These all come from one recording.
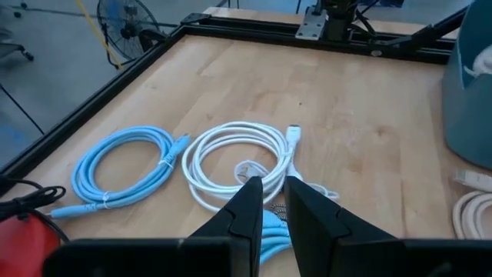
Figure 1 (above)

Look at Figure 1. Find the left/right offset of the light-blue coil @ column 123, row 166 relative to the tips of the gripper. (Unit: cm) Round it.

left: 19 cm

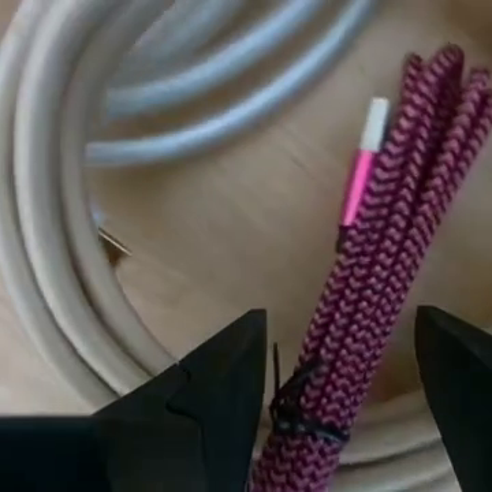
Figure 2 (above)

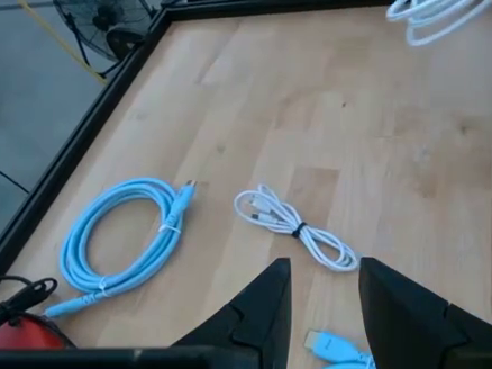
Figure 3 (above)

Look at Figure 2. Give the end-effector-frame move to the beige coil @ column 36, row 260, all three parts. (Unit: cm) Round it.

left: 7 cm, then up: 2 cm, then back: 1 cm

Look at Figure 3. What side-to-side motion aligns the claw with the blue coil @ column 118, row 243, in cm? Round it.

left: 20 cm

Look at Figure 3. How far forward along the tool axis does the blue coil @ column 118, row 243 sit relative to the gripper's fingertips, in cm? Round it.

approximately 26 cm

